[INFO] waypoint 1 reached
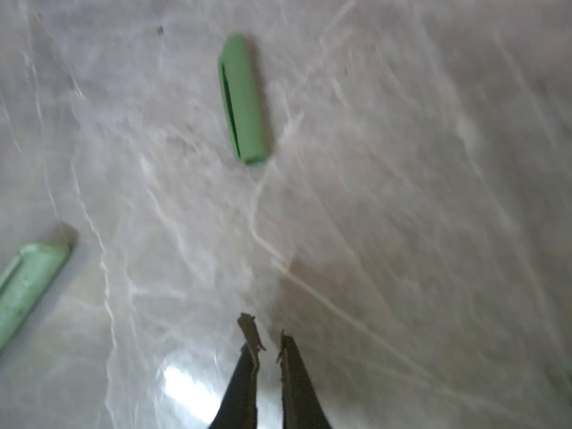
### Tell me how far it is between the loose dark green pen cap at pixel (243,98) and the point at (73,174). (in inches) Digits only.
4.0

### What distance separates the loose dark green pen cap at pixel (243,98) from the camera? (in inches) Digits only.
4.4

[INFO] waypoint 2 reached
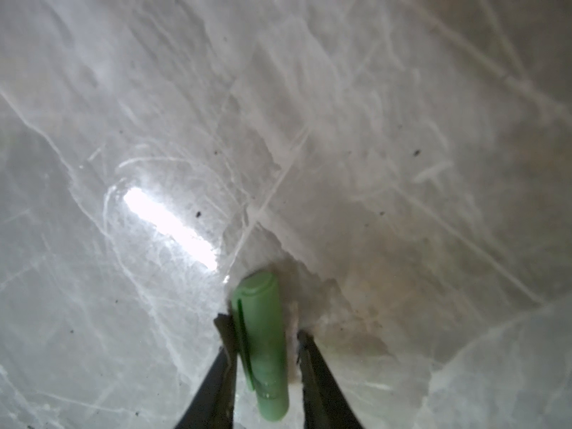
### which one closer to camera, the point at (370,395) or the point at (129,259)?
point at (129,259)

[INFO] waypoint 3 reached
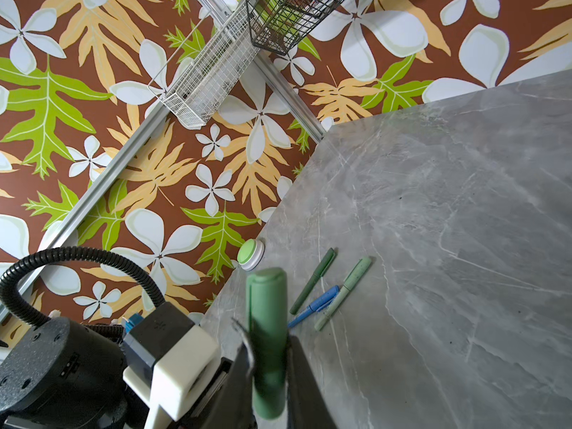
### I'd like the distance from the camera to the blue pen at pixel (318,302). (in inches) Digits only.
16.4

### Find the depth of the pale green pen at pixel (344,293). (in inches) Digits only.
15.6

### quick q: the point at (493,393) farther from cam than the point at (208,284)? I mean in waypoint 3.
nope

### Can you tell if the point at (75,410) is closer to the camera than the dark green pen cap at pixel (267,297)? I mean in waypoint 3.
nope

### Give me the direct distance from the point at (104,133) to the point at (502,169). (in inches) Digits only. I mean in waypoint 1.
7.6

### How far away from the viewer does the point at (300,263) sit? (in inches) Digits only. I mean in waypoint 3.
20.7

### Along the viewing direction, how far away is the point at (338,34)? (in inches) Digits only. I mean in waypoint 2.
2.4

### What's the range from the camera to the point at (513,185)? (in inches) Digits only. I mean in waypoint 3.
12.9

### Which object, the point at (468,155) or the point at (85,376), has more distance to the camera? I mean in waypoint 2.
point at (85,376)

